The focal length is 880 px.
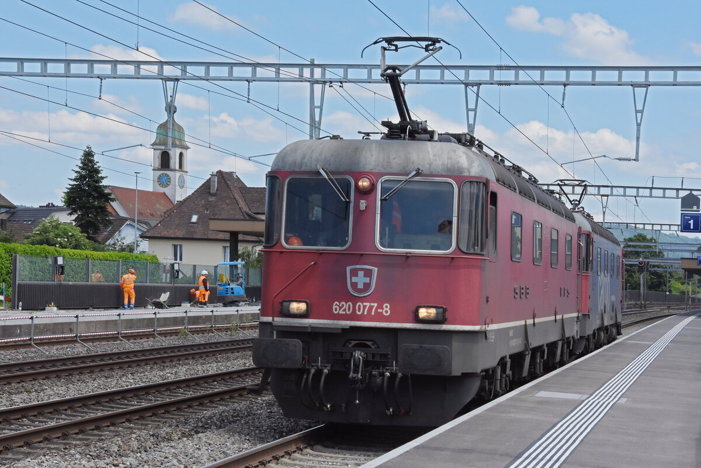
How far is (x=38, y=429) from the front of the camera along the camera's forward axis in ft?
31.2

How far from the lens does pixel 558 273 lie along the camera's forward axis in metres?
15.4

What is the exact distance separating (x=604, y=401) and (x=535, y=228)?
3129mm

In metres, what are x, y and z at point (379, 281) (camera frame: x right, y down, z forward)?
(0.32, 0.52, 9.66)

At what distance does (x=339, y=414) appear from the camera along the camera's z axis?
9.69 meters

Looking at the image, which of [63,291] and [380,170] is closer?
[380,170]

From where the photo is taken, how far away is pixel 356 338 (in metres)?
9.66

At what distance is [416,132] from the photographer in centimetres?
1083

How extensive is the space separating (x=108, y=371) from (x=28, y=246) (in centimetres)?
2293

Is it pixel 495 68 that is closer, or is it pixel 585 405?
pixel 585 405

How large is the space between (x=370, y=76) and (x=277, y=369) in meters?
17.8

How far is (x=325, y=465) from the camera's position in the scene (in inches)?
338

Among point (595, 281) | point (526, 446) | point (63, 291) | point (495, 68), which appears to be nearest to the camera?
point (526, 446)

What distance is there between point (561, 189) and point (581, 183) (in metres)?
2.53

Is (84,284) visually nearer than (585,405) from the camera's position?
No

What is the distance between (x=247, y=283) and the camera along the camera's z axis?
49562 mm

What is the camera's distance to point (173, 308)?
3703 centimetres

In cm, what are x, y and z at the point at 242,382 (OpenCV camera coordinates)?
(-183, 252, 1498)

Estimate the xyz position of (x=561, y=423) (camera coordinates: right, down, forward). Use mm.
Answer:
(2152, 1934, 9016)

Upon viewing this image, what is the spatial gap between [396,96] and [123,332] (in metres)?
15.0

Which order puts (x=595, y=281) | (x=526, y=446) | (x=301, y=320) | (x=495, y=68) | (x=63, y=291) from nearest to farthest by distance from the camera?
(x=526, y=446) < (x=301, y=320) < (x=595, y=281) < (x=495, y=68) < (x=63, y=291)

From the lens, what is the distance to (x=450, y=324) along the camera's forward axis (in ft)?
31.2

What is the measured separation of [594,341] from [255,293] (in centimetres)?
2700
